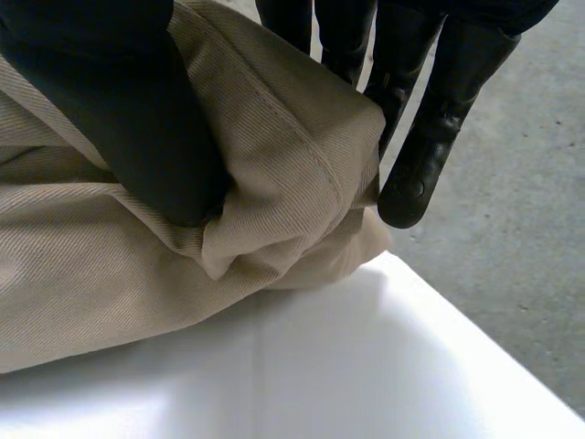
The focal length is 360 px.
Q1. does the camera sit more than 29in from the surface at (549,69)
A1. No

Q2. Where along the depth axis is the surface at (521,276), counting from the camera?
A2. Roughly 21.5in from the viewpoint.

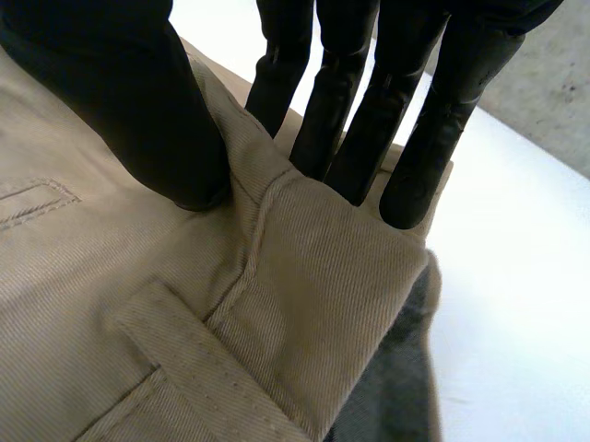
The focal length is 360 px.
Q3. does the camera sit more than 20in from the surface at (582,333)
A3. No

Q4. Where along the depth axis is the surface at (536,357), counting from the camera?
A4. Roughly 7.7in from the viewpoint.

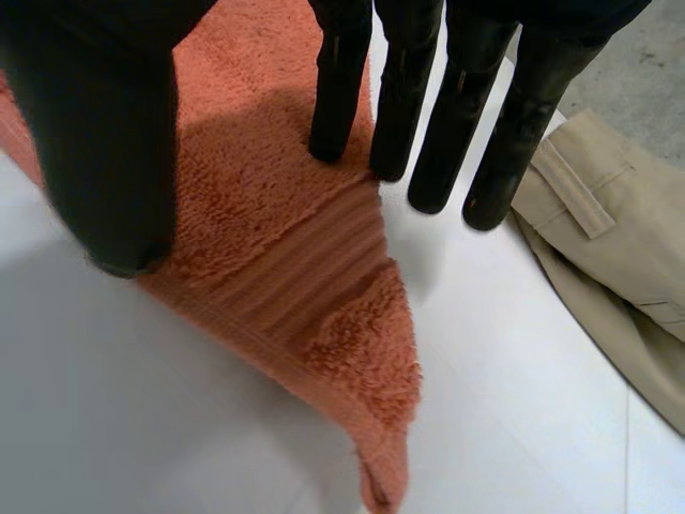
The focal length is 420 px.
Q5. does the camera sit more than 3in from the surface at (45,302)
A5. Yes

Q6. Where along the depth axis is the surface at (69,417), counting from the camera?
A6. Roughly 3.7in from the viewpoint.

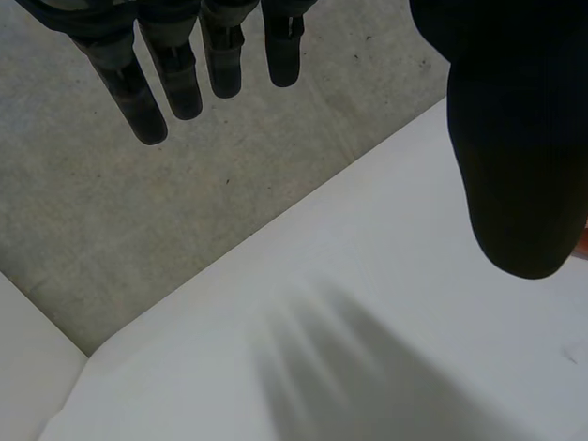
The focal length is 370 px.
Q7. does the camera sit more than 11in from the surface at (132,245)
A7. Yes

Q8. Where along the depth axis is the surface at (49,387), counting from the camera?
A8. Roughly 18.7in from the viewpoint.

